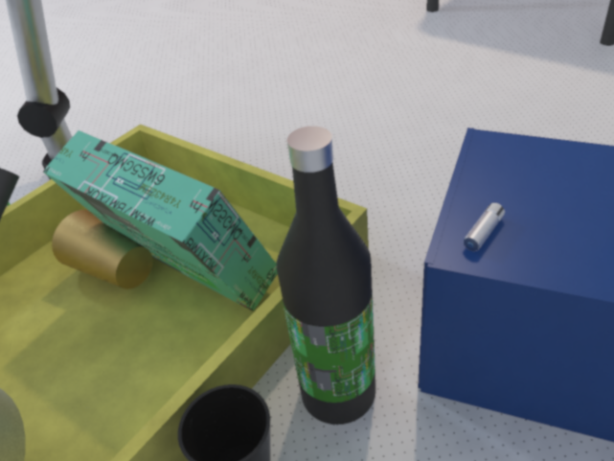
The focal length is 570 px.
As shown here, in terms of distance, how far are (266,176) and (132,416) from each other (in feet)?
1.060

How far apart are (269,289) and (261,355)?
11.7 cm

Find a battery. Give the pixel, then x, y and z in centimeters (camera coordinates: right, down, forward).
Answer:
[484, 227], at (14.3, -0.2, 45.6)

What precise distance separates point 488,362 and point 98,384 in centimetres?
39.8

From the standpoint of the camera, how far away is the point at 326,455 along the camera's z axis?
0.530 meters

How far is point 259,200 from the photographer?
77.6 cm

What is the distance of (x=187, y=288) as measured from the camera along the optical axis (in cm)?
70.5

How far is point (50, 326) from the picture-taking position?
2.236ft

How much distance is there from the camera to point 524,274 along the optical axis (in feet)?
1.419

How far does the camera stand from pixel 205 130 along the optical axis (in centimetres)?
98.1

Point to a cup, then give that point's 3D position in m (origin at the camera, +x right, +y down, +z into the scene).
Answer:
(227, 429), at (-0.073, 0.183, 0.529)

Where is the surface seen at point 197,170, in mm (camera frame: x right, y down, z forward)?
(-156, -86, 823)

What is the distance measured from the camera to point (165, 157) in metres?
0.858

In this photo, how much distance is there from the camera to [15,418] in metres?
0.521

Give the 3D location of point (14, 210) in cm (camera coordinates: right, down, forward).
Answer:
(-36.9, -2.6, 74.0)

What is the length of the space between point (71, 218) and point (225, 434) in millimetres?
340
